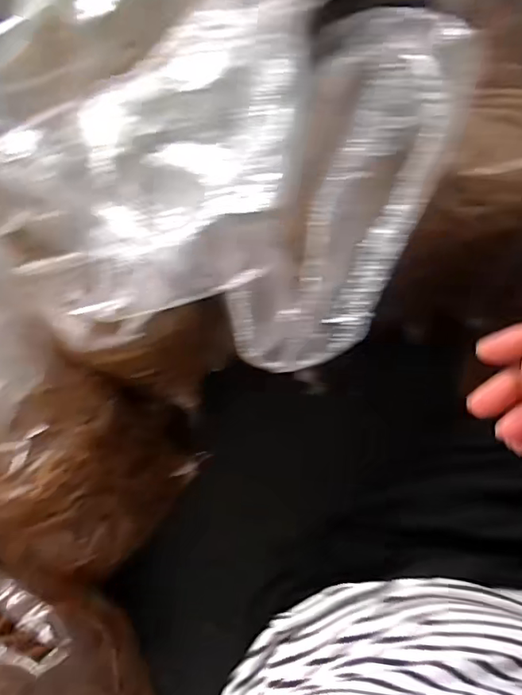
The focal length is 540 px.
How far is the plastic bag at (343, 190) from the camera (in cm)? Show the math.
Endpoints: (417, 8), (286, 372)
Real size ≈ 27.5 cm
Size in the image = √((417 - 286)² + (372 - 8)²) = 387 px
Depth = focal length × real size / size in the image = 540 × 27.5 / 387 = 38.4 cm
